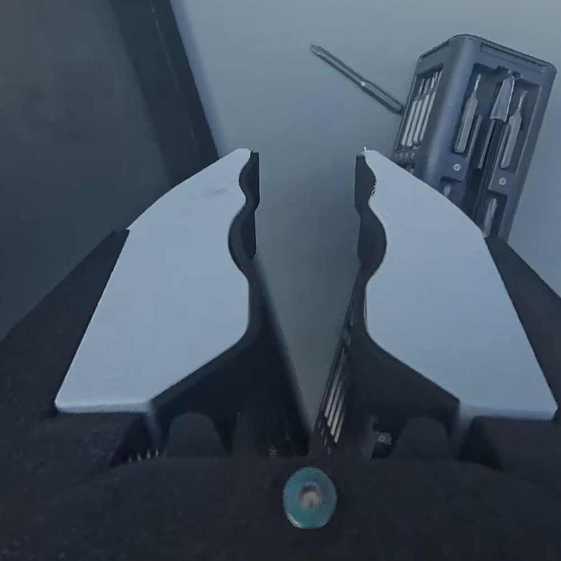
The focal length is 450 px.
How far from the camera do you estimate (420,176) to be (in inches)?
5.66

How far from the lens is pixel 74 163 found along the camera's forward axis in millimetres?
155

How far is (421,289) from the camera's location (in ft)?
0.27

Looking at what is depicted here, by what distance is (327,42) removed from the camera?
162 mm

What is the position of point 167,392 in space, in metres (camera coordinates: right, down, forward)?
(-0.015, 0.014, 0.070)

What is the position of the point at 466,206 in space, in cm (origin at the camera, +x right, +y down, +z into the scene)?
(6.6, -2.8, 15.2)

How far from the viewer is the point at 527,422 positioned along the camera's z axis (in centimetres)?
6.5

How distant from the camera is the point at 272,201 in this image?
0.18 m

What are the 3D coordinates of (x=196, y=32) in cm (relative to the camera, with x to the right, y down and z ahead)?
(-3.2, -9.6, 15.7)

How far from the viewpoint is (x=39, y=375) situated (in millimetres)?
73

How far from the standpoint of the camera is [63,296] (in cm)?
8.3

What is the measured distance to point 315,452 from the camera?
19.5 centimetres
